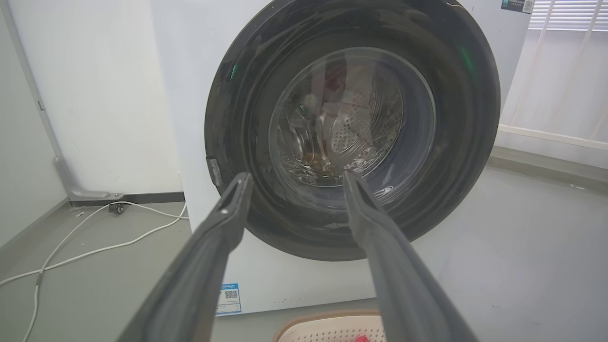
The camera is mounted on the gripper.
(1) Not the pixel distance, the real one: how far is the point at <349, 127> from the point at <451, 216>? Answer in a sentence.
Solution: The estimated distance from the point at <451, 216> to the point at <349, 127> is 331 mm.
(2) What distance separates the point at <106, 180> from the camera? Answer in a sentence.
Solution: In this image, the depth of the point at <106, 180> is roughly 998 mm.
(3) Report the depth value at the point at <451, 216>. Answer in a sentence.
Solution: The distance from the camera to the point at <451, 216> is 537 mm.
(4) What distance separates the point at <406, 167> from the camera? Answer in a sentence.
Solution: Along the camera's viewing axis, the point at <406, 167> is 468 mm out.
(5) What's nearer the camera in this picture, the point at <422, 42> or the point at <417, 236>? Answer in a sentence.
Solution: Between the point at <422, 42> and the point at <417, 236>, the lens is nearest to the point at <422, 42>.
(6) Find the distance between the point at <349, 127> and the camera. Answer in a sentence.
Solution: From the lens, the point at <349, 127> is about 457 mm away.
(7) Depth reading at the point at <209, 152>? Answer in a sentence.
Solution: Looking through the camera, the point at <209, 152> is about 363 mm away.
